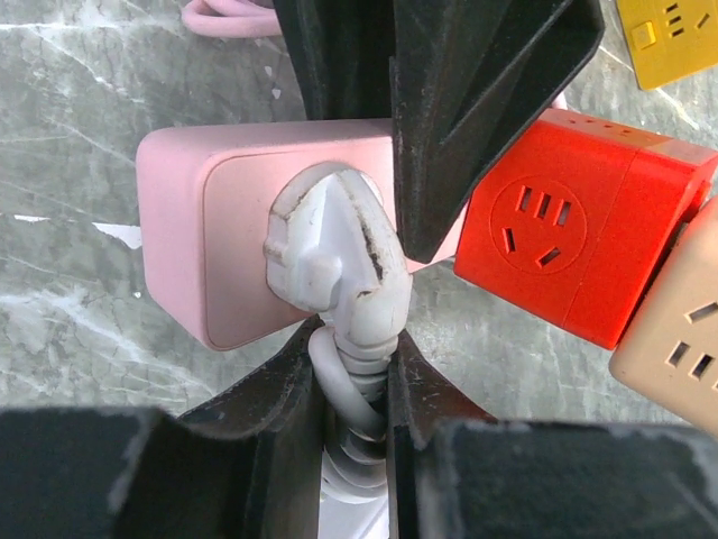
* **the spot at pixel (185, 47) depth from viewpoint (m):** 0.217
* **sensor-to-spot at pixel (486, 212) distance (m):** 0.155
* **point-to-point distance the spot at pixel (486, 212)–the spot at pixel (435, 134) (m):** 0.049
